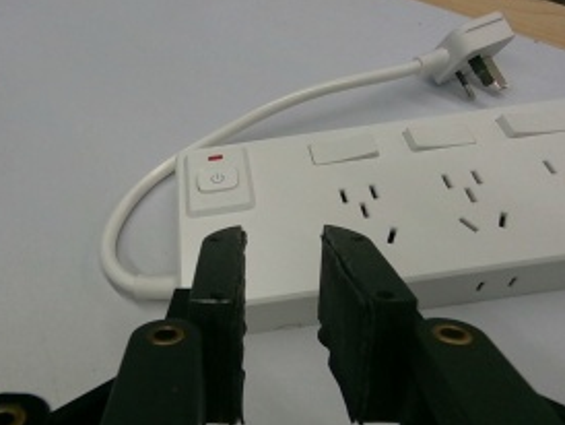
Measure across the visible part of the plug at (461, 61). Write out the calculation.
Physical size ≈ 4.6 cm
Opposite edges: (426, 74), (503, 48)
Apparent size = √((503 − 426)² + (74 − 48)²) = 81 px
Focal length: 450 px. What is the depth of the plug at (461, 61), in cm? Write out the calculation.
Depth = focal length × physical size / apparent size = 450 × 4.6 / 81 = 25.6 cm
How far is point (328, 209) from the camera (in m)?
0.185
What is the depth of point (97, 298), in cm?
19.8
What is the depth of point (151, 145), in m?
0.255
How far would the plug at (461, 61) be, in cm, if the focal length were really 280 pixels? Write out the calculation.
Depth = focal length × physical size / apparent size = 280 × 4.6 / 81 = 15.9 cm
